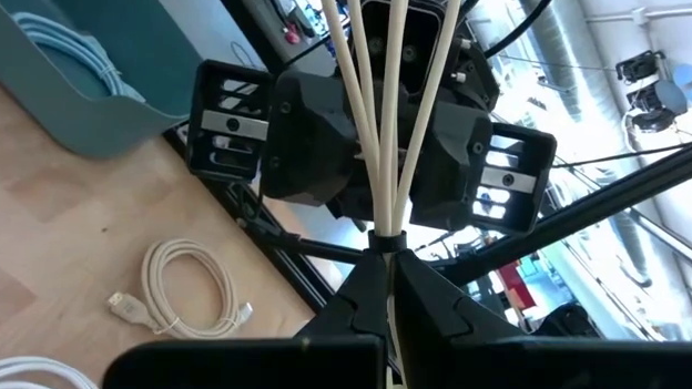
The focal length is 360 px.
[INFO] the surface at (x=645, y=223) distance to camera (m): 3.56
[INFO] the surface at (x=165, y=34) distance to camera (m): 0.47
[INFO] the surface at (x=559, y=16) distance to camera (m): 3.61
[INFO] the surface at (x=244, y=295) distance to camera (m): 0.51
[INFO] the surface at (x=520, y=253) distance to camera (m): 0.56
[INFO] the surface at (x=148, y=99) distance to camera (m): 0.50
[INFO] the surface at (x=150, y=51) depth estimate (m): 0.48
[INFO] real distance the surface at (x=244, y=295) to the surface at (x=520, y=253) (m): 0.43
